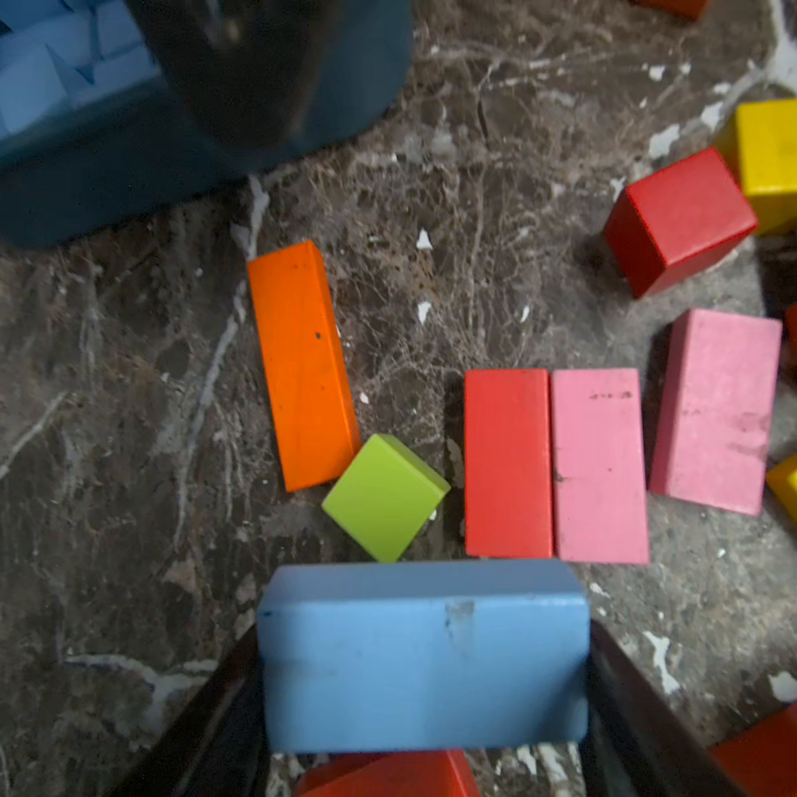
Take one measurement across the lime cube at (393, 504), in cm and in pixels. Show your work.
True size ~ 3.0 cm
Endpoints: (347, 469), (422, 527)
Apparent size = sqrt((422 - 347)**2 + (527 - 469)**2) = 95 px
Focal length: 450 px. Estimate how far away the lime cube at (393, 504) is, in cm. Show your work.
Distance = focal length * true size / apparent size = 450 * 3.0 / 95 = 14.2 cm
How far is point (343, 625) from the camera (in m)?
0.08
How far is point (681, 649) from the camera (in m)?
0.15
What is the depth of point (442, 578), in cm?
8.8
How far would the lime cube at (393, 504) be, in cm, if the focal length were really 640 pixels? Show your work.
Distance = focal length * true size / apparent size = 640 * 3.0 / 95 = 20.2 cm
